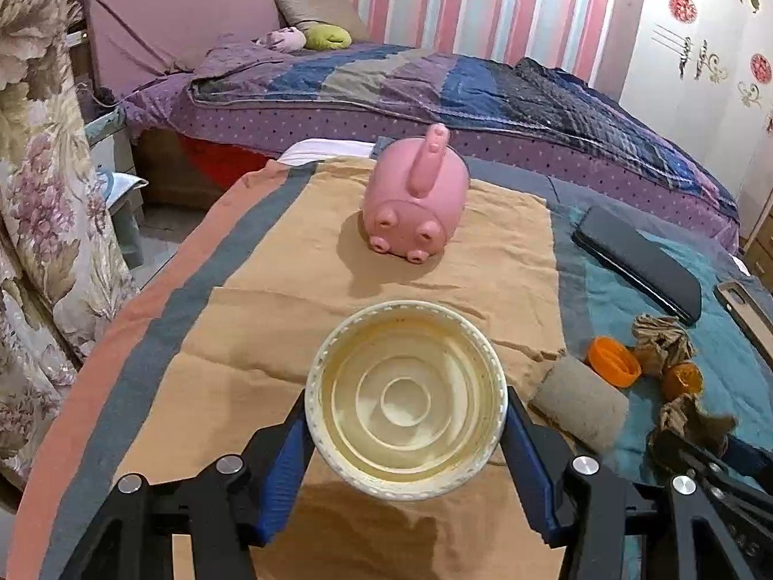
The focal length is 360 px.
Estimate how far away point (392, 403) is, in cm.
11.1
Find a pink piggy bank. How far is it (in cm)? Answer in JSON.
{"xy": [417, 188], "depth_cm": 22.1}
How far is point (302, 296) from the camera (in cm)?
21.6
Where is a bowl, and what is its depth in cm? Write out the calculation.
Location: (407, 397)
Edge pixels: (305, 400), (507, 400)
Span in pixels = 507 − 305 = 202 px
Real span ≈ 5.9 cm
Distance from the camera = focal length × real span / span in pixels = 360 × 5.9 / 202 = 10.5 cm
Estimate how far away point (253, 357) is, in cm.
17.9
